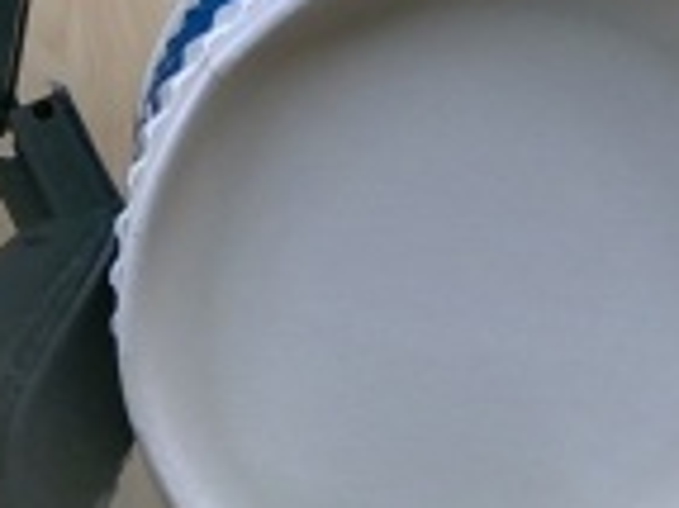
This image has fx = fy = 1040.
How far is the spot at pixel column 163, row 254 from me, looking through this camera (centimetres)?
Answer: 7.7 cm
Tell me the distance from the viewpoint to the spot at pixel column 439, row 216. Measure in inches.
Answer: 3.1 in
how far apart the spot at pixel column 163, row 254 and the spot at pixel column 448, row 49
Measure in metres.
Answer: 0.026 m
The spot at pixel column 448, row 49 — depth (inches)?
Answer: 3.0 in
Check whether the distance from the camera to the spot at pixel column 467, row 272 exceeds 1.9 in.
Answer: Yes
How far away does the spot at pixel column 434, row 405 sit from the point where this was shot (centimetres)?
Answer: 8.1 cm
